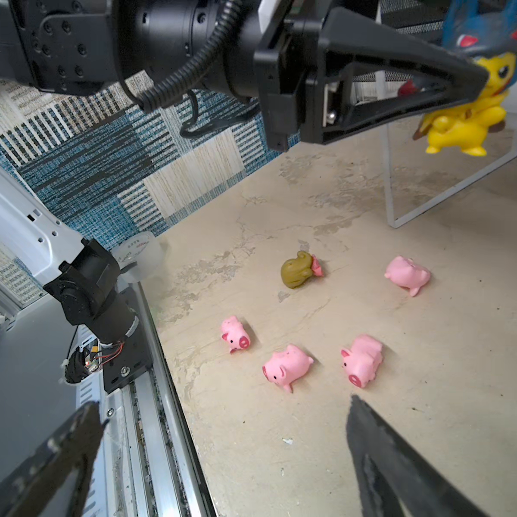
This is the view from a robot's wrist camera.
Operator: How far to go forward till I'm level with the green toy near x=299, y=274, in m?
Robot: 0.263m.
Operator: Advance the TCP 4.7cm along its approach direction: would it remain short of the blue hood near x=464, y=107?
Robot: Yes
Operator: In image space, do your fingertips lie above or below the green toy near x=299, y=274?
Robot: In the 2D image, the fingertips are below the green toy near x=299, y=274.
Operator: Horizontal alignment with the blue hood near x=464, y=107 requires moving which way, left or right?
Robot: right
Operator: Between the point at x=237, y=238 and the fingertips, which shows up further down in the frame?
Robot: In the frame, the fingertips appear further down.
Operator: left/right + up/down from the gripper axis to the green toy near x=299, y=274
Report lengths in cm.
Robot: Move the gripper 10.0cm right and 10.3cm down.
